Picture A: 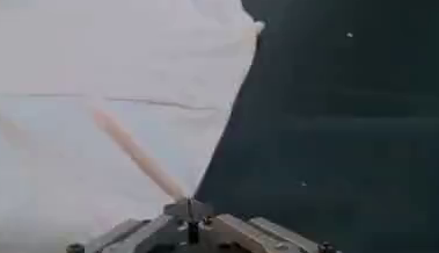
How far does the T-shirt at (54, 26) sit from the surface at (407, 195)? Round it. ~0.35 metres
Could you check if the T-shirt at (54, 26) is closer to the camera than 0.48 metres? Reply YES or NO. YES
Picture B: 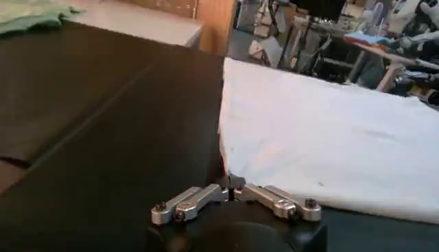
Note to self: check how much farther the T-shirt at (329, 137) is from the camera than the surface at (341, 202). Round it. ~0.12 metres
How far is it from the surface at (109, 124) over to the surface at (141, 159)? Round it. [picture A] ~0.04 metres
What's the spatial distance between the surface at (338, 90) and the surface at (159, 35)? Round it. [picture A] ~0.18 metres
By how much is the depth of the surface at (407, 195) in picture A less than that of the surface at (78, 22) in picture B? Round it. 0.39 metres
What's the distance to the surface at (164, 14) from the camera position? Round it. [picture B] ~1.08 metres
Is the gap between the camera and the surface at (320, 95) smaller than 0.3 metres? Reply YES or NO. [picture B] NO
